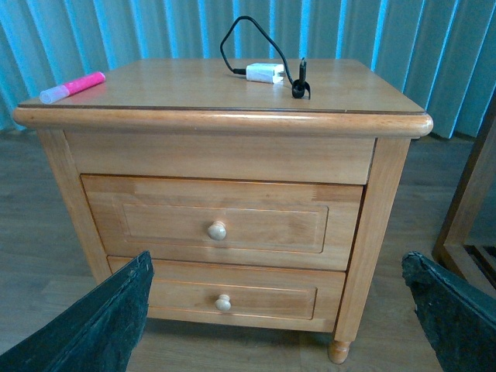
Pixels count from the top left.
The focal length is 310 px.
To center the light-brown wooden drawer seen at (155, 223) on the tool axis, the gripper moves 14 cm left and 20 cm down.
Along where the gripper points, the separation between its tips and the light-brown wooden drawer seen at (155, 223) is 29 cm.
